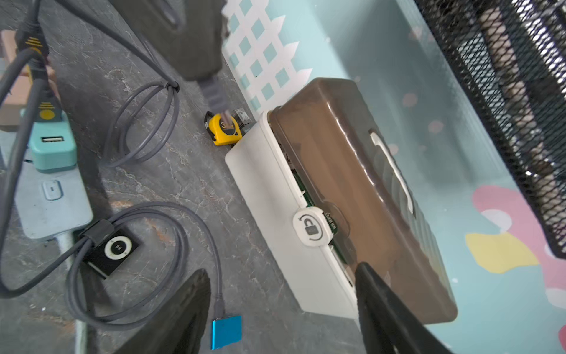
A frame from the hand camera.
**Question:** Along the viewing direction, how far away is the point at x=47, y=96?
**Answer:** Around 6.0 inches.

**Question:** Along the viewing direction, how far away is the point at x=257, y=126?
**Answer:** Around 11.4 inches.

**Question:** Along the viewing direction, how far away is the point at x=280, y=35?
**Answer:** Around 17.1 inches.

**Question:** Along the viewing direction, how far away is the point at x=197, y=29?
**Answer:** Around 2.7 inches.

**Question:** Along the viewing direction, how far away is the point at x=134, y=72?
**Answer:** Around 12.3 inches.

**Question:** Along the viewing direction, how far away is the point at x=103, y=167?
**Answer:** Around 9.6 inches.

